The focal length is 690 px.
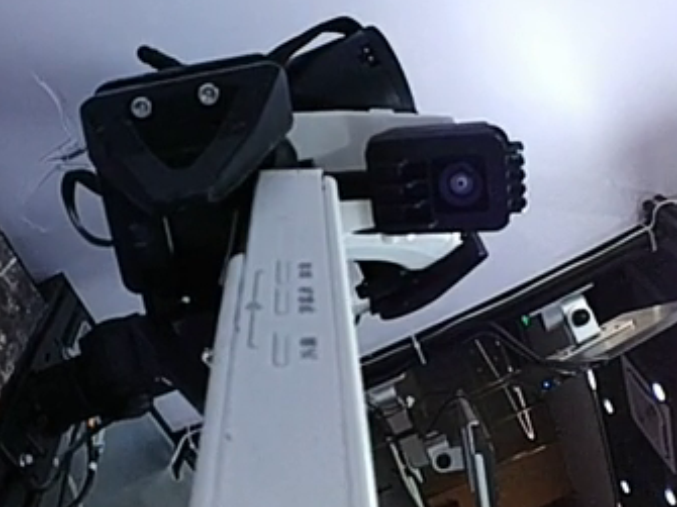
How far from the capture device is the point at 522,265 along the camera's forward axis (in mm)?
882

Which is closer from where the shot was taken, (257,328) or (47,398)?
(257,328)

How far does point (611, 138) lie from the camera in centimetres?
82.4

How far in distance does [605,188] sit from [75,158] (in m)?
0.65

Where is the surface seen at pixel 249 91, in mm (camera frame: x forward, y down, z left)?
(200, -48, 26)

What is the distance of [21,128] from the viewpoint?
2.361 ft

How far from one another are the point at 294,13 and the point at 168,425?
1.881 ft

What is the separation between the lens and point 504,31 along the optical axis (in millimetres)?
752

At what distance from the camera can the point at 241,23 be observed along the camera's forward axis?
70.9 centimetres

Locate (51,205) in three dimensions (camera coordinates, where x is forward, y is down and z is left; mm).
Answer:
(761, -54, 334)

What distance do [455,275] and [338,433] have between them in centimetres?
49.0

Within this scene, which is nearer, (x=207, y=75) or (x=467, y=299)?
(x=207, y=75)

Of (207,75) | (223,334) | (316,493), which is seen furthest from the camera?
(207,75)

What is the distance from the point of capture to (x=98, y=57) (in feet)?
2.30

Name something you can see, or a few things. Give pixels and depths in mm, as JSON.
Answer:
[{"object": "remote", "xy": [292, 477], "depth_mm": 91}]

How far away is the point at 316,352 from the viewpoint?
11.7 centimetres

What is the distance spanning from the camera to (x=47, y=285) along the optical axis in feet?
2.58

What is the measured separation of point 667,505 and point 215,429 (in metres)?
6.16
